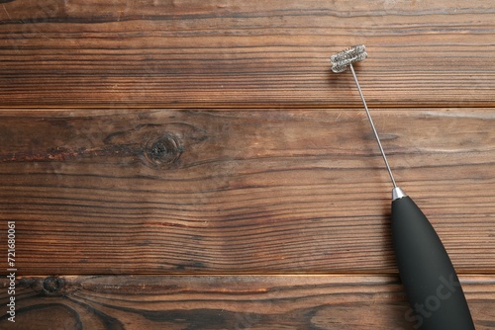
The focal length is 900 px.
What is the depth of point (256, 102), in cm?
61.7
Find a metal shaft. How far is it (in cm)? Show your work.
Location: (372, 125)
Edge pixels: (350, 63), (395, 187)
Size in pixels = sqrt((395 - 350)**2 + (187 - 63)**2) = 132 px
True size ~ 8.8 cm
Depth = focal length * true size / size in pixels = 900 * 8.8 / 132 = 60.0 cm
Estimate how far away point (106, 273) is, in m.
0.614
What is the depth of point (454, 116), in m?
0.613
